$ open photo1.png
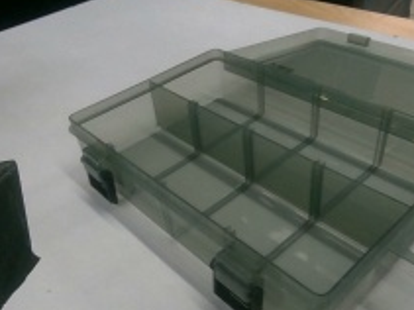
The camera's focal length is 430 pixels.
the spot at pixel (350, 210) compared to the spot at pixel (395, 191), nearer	the spot at pixel (350, 210)
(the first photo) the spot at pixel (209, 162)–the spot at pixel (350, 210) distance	105 mm
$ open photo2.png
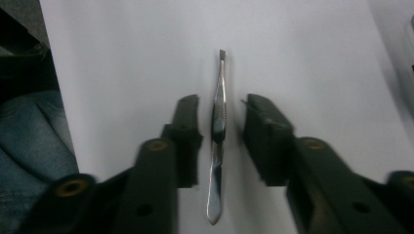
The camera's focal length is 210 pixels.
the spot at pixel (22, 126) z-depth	234 mm
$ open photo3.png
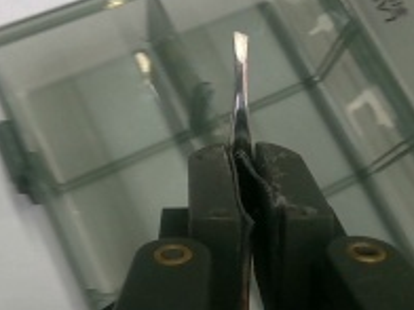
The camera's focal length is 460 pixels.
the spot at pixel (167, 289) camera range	66 mm
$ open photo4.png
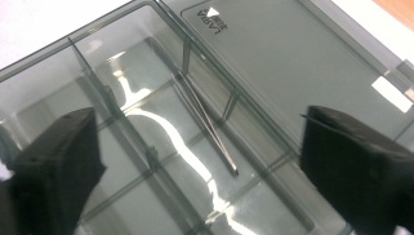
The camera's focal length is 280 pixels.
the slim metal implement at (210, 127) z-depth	206 mm
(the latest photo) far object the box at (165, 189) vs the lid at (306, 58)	the lid
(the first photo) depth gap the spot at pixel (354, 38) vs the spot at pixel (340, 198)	188 mm
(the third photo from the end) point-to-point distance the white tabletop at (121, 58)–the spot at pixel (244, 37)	69 mm
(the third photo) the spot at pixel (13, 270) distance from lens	174 mm
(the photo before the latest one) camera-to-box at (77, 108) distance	199 mm
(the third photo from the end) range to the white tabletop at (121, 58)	120 mm
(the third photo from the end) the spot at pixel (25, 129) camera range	232 mm
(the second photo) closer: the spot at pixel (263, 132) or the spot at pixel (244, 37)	the spot at pixel (263, 132)
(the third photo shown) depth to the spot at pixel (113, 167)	192 mm
